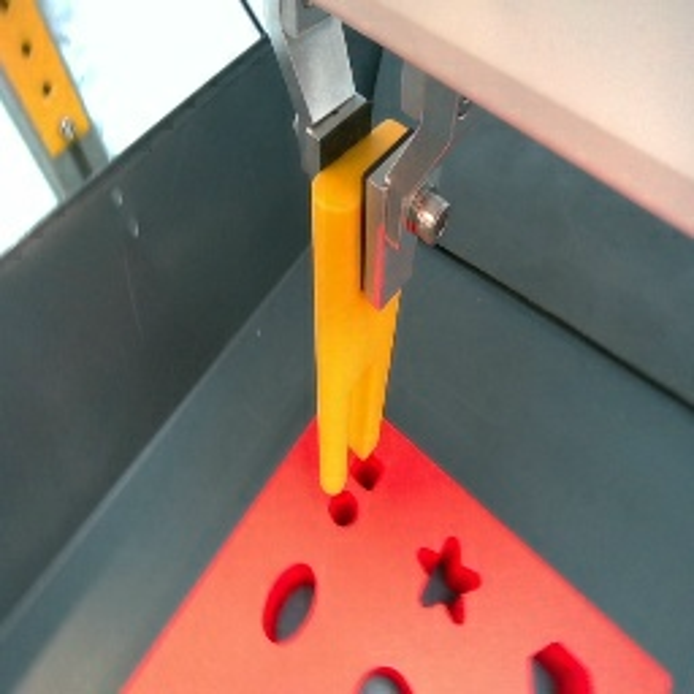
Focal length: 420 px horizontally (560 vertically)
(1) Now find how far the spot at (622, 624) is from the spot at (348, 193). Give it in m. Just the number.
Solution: 0.299
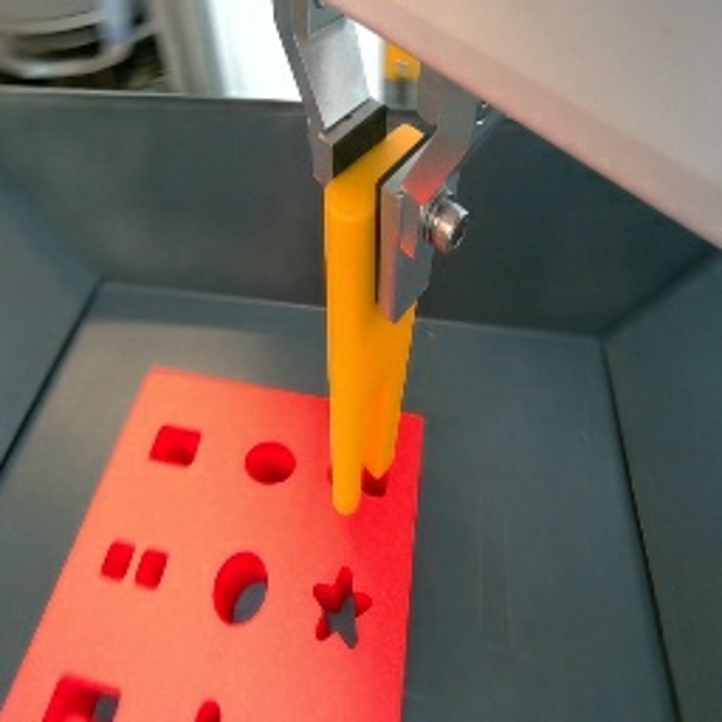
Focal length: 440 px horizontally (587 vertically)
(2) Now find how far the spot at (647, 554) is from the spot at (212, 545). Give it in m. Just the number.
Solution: 0.319
